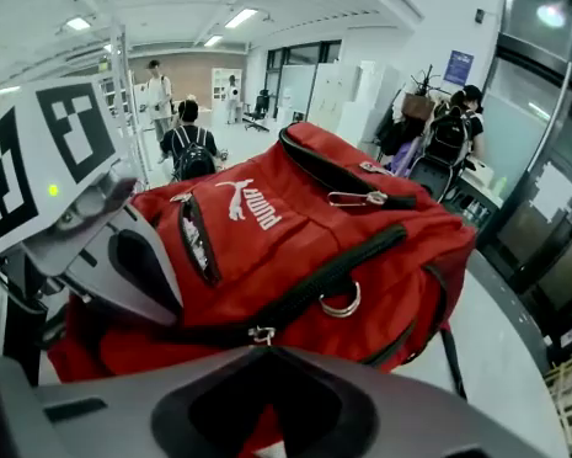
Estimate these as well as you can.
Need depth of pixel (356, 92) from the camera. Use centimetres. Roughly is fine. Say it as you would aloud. two hundred forty-two centimetres
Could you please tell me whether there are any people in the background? Yes, there are several people in the background.
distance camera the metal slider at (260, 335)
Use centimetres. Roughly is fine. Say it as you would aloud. twelve centimetres
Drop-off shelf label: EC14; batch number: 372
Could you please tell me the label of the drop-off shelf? The drop-off shelf label is EC14.
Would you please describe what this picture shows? A red Puma bag with black zips lies on a pale surface in front of a gripper, with people standing and sitting in a bright room behind it.
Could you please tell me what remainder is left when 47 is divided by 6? A remainder of 5
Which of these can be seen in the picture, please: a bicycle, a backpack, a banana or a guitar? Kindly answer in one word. Backpack
